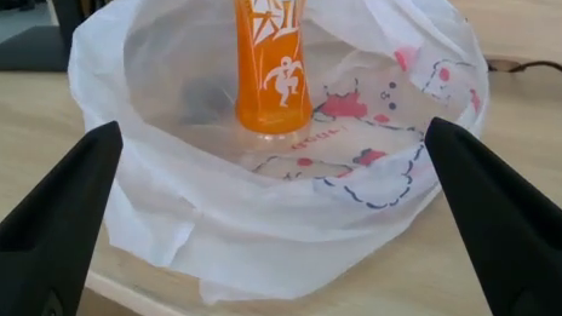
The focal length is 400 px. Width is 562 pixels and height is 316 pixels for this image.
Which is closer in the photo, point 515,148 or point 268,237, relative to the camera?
point 268,237

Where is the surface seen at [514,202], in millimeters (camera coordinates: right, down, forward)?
(51, 10, 93)

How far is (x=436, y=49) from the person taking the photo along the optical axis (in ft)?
1.199

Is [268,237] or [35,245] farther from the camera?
[268,237]

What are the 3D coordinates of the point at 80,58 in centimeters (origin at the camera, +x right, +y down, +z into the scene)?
(-12.0, -5.9, 22.5)

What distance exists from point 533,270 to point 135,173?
7.72 inches

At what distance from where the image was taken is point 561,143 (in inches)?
14.45

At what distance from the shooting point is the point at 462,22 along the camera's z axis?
353 millimetres

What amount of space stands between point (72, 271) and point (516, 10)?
59.6cm

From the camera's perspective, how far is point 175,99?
361mm

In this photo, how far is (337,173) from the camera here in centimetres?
31.4

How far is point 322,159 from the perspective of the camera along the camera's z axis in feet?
1.100

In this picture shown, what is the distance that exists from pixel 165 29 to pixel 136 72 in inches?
2.19

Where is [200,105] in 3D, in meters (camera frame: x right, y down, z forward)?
(-0.079, -0.050, 0.375)

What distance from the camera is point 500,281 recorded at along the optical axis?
0.301 feet

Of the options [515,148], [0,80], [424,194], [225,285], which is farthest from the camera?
[0,80]

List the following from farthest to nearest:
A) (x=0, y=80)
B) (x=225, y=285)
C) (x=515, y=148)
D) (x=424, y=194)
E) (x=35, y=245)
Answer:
(x=0, y=80)
(x=515, y=148)
(x=424, y=194)
(x=225, y=285)
(x=35, y=245)

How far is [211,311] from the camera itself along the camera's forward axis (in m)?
0.215

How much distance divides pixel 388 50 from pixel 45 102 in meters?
0.381

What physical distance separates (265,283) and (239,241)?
0.029m

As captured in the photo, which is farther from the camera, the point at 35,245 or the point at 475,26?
the point at 475,26

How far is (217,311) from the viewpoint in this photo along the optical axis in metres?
0.214

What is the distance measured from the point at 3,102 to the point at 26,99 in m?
0.026
